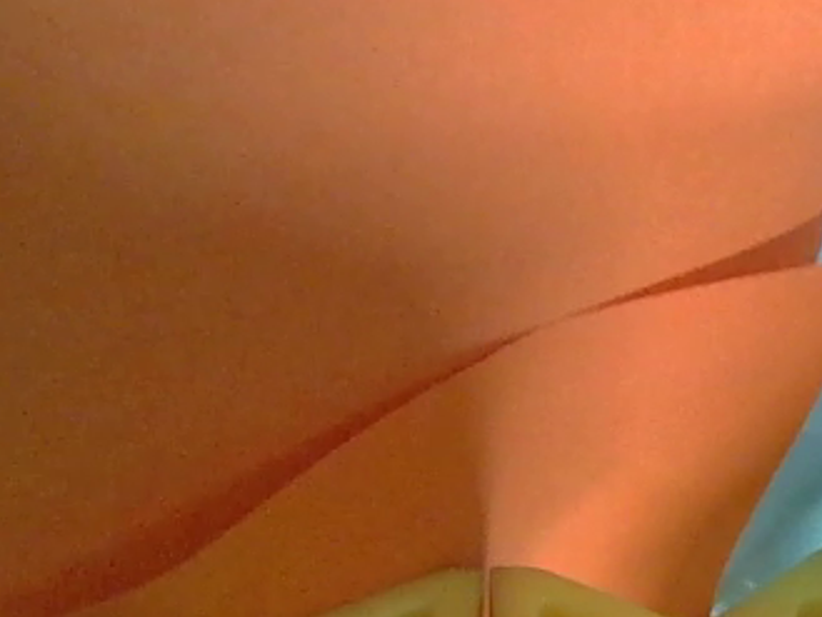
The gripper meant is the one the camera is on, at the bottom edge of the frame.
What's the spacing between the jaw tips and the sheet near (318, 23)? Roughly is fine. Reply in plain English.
Close to 6cm.
